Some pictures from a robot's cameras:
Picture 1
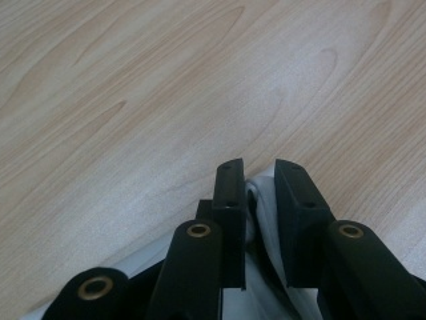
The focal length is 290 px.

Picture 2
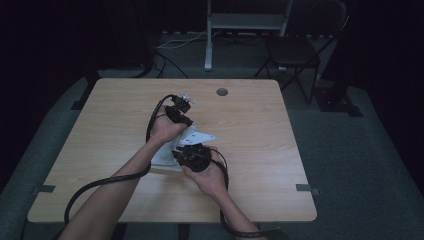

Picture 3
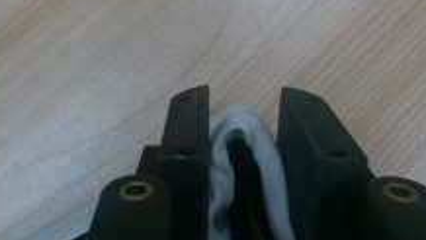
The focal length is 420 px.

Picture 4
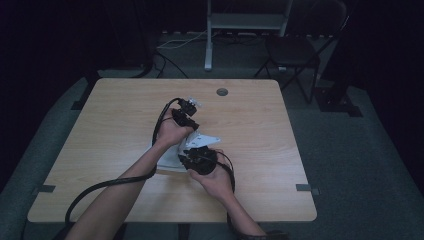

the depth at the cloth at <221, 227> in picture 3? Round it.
Depth: 4in.
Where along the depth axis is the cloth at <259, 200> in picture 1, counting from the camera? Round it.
Estimated at 4in.
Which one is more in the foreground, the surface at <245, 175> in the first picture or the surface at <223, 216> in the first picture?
The surface at <223, 216> in the first picture is nearer.
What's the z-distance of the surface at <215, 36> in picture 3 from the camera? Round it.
6in or so.
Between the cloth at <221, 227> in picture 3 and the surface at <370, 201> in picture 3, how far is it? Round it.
Roughly 2in.
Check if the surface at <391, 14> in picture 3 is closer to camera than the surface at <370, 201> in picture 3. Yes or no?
No.
